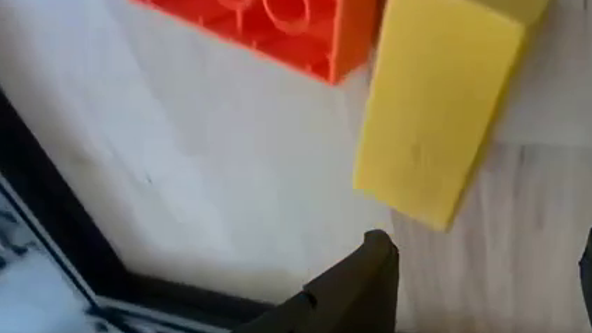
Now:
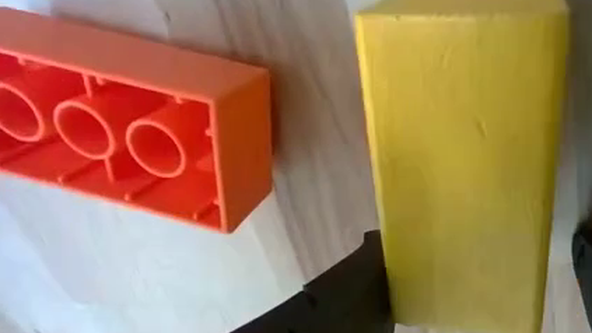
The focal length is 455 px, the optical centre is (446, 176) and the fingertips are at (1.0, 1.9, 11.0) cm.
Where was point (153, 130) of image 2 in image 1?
out of view
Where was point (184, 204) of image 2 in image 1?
[300, 57]
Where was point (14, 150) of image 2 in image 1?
out of view
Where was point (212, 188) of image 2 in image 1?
[327, 44]
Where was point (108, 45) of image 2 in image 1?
out of view
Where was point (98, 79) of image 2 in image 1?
out of view
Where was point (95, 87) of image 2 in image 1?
out of view
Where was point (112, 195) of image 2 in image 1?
[242, 41]
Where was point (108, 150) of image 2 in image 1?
out of view
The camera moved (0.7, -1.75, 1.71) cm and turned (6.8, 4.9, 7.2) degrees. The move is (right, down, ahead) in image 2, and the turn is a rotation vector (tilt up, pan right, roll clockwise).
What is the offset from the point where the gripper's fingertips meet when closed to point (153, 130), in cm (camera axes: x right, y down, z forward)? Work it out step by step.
Same point in image 1: out of view, so can't triangulate
Depth by eye ≈ 9.2 cm
Right of the camera = (x - centre x) * depth / focal length = (153 - 446) * 9.2 / 455 = -5.9 cm
Down from the camera = (y - centre y) * depth / focal length = (130 - 176) * 9.2 / 455 = -0.9 cm
From the fingertips = (right, down, depth) - fingertips = (-5.9, -0.9, 9.2) - (1.0, 1.9, 11.0) = (-6.9, -2.8, -1.8) cm
Between the fingers? no
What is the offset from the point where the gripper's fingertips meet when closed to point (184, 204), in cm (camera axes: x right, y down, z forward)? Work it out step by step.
Same point in image 1: (300, 57)
Lens distortion: small
Without the rotation = (300, 57) rotated by (-6.8, -4.9, -7.2) degrees = (249, 132)
Shift in y = 132 - 204 = -72 px
Pixels from centre = 132 - 176 = -44 px
Depth = (focal length * move down - pixels from centre * move ahead) / shift = (455 * (-1.75) - (-44) * 1.71) / (-72) = (-796.25 - (-75.24)) / (-72) = -721.01 / (-72) = 10.0 cm
Right of the camera = (x - centre x) * depth / focal length = (184 - 446) * 10.0 / 455 = -5.8 cm
Down from the camera = (y - centre y) * depth / focal length = (204 - 176) * 10.0 / 455 = 0.6 cm
From the fingertips = (right, down, depth) - fingertips = (-5.8, 0.6, 10.0) - (1.0, 1.9, 11.0) = (-6.8, -1.3, -1.0) cm
Between the fingers? no
